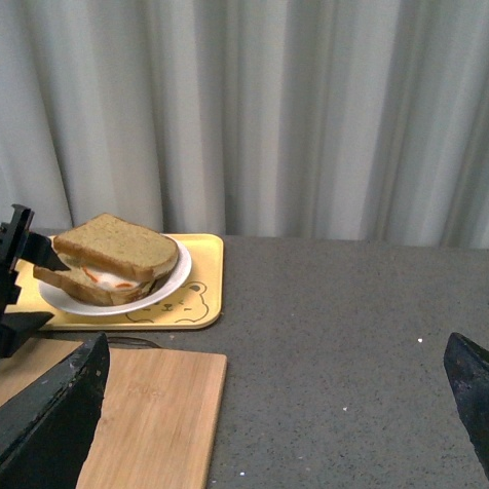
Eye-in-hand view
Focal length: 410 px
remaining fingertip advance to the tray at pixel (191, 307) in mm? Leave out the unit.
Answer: 355
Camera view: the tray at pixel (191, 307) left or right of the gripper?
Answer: left
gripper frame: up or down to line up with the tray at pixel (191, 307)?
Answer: down
